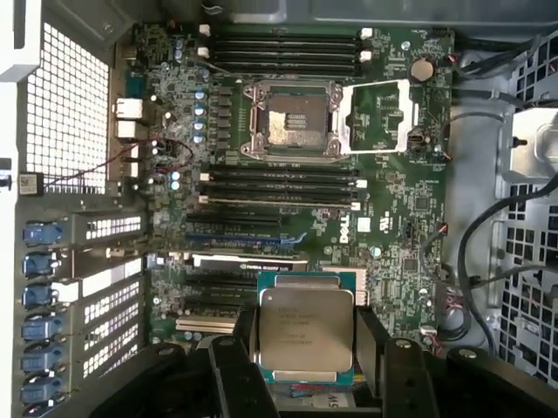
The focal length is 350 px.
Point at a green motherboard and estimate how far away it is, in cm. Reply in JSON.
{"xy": [301, 161], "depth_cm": 32.8}
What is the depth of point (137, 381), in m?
0.09
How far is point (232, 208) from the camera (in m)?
0.33
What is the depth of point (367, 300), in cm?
32.5
